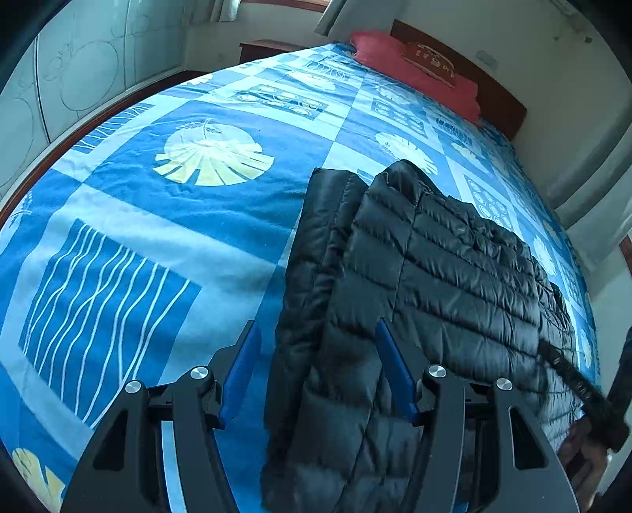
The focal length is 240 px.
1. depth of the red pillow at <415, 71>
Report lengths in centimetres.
89 centimetres.
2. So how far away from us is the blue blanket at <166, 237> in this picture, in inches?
7 inches.
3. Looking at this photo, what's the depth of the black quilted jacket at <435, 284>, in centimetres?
16 centimetres.
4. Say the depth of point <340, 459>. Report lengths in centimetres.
9 centimetres.
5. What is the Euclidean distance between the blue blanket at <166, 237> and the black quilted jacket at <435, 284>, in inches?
8 inches.
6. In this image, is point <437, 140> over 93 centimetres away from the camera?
No.
